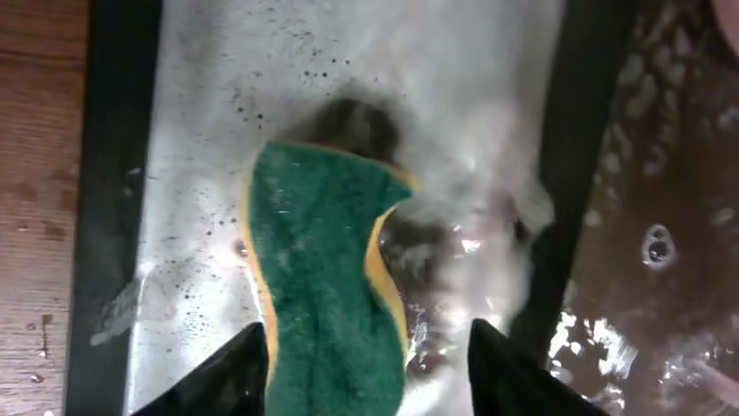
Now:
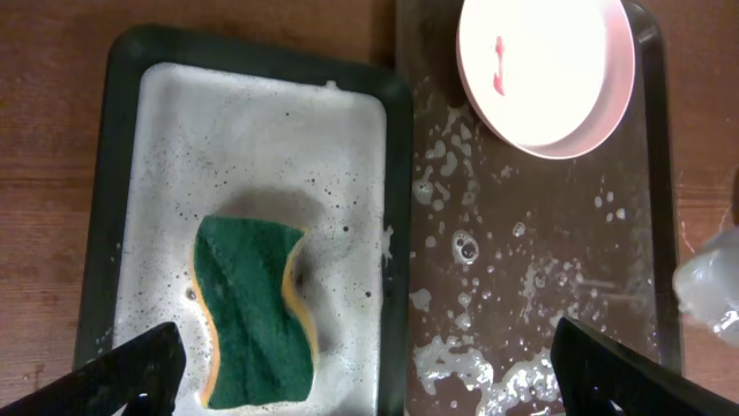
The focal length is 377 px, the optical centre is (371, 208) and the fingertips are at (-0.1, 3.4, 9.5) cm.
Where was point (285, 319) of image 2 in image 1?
[374, 313]
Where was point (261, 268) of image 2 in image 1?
[347, 235]
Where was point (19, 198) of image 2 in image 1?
[1, 80]
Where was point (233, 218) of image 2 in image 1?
[312, 149]
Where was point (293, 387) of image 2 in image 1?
[375, 404]
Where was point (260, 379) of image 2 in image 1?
[330, 386]
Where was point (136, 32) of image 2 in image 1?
out of view
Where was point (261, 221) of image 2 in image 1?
[356, 161]
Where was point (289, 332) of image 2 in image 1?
[377, 332]
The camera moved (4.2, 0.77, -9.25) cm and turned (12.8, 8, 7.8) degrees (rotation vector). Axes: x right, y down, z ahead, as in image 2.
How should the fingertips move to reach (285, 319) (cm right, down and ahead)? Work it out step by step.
In image 1: (374, 313)
Lens distortion: small
With the camera's turn undone = (374, 313) rotated by (-12.8, -8, -7.8) degrees = (341, 415)
Parallax in y = 415 - 319 = 96 px
Pixels from centre = 415 - 208 = 207 px
Depth = (focal length × move down - pixels from centre × move ahead) / parallax = (377 × 0.77 - 207 × (-9.25)) / 96 = (290.29 - (-1914.75)) / 96 = 2205.04 / 96 = 23.0 cm
Right of the camera = (x - centre x) × depth / focal length = (285 - 371) × 23.0 / 377 = -5.2 cm
Down from the camera = (y - centre y) × depth / focal length = (319 - 208) × 23.0 / 377 = 6.8 cm
Offset = (right, down, depth) - fingertips = (-5.2, 6.8, 23.0) - (-0.1, 3.4, 9.5) = (-5.1, 3.4, 13.5) cm
Between the fingers? no
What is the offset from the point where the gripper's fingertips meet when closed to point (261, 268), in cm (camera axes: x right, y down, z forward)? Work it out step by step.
In image 1: (347, 235)
Lens distortion: small
With the camera's turn undone = (347, 235) rotated by (-12.8, -8, -7.8) degrees = (301, 331)
Parallax in y = 331 - 268 = 63 px
Pixels from centre = 331 - 208 = 123 px
Depth = (focal length × move down - pixels from centre × move ahead) / parallax = (377 × 0.77 - 123 × (-9.25)) / 63 = (290.29 - (-1137.75)) / 63 = 1428.04 / 63 = 22.7 cm
Right of the camera = (x - centre x) × depth / focal length = (261 - 371) × 22.7 / 377 = -6.6 cm
Down from the camera = (y - centre y) × depth / focal length = (268 - 208) × 22.7 / 377 = 3.6 cm
Offset = (right, down, depth) - fingertips = (-6.6, 3.6, 22.7) - (-0.1, 3.4, 9.5) = (-6.5, 0.2, 13.2) cm
Between the fingers? no
